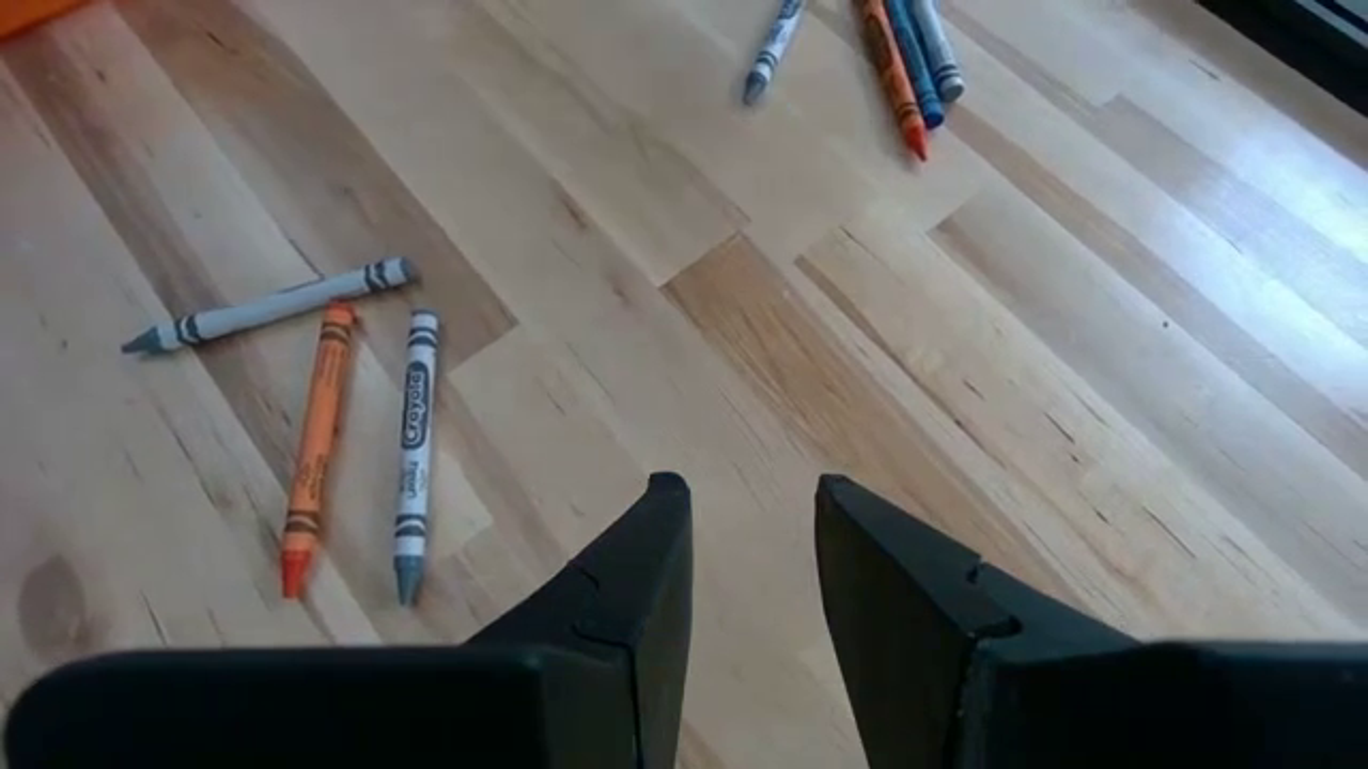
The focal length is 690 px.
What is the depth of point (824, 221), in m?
0.253
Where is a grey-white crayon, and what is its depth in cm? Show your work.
Position in the image: (210, 323)
Edge pixels: (122, 349), (412, 266)
Size in the image = √((412 - 122)² + (349 - 266)²) = 302 px
True size ≈ 9.5 cm
Depth = focal length × true size / size in the image = 690 × 9.5 / 302 = 21.7 cm
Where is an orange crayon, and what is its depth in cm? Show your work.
Position in the image: (338, 317)
Edge pixels: (290, 597), (342, 301)
Size in the image = √((342 - 290)² + (597 - 301)²) = 301 px
True size ≈ 9.4 cm
Depth = focal length × true size / size in the image = 690 × 9.4 / 301 = 21.5 cm
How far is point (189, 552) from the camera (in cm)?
20.1
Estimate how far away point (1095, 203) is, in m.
0.261
